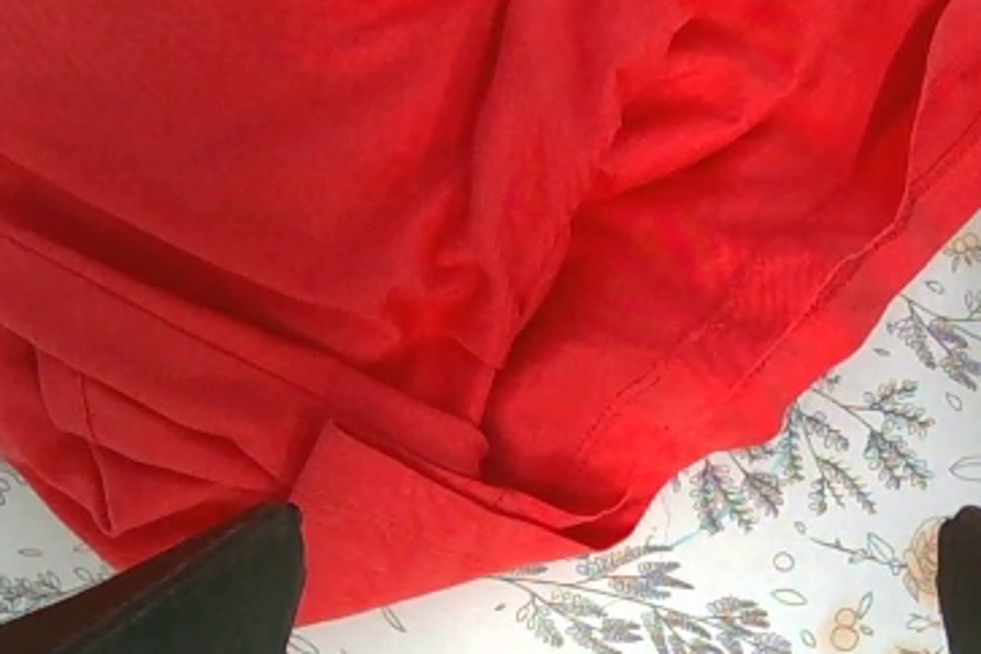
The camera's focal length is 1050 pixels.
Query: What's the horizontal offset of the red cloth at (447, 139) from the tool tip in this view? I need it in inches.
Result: From here, 1.8 in left.
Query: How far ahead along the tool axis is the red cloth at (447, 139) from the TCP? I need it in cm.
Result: Approx. 14.1 cm.
